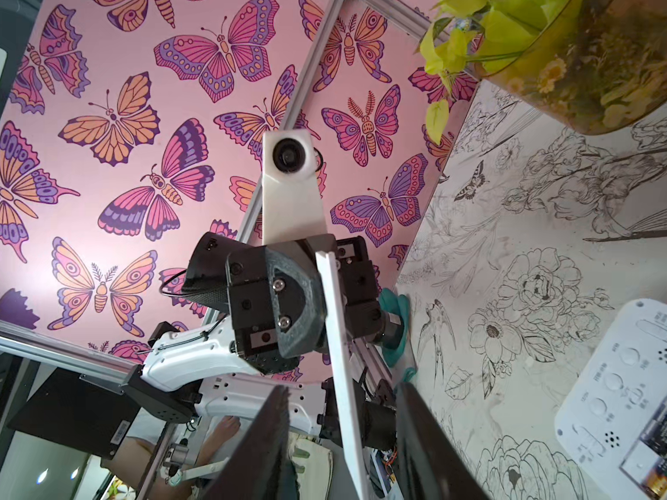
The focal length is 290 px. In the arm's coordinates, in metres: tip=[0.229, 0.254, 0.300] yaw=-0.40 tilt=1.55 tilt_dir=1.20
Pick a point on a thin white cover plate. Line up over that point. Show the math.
Thin white cover plate: pixel (340, 340)
Spot straight below the gripper: right of the picture
Offset right in the picture ≈ 0.001 m
Offset up in the picture ≈ 0.023 m
Picture right, in the arm's axes = (cos(yaw), sin(yaw)) = (cos(-0.40), sin(-0.40)) = (0.921, -0.389)
Picture up, in the arm's axes = (-sin(yaw), cos(yaw)) = (0.389, 0.921)
Move = offset right × picture right + offset up × picture up = 0.001 × (0.921, -0.389) + 0.023 × (0.389, 0.921) = (0.010, 0.021) m
Target = tip + move = (0.229, 0.254) + (0.010, 0.021) = (0.239, 0.275) m
Length of the move = √(0.010² + 0.021²) = 0.023 m
Already lined up (within 0.02 m)? 0.023 ≥ 0.02, so no
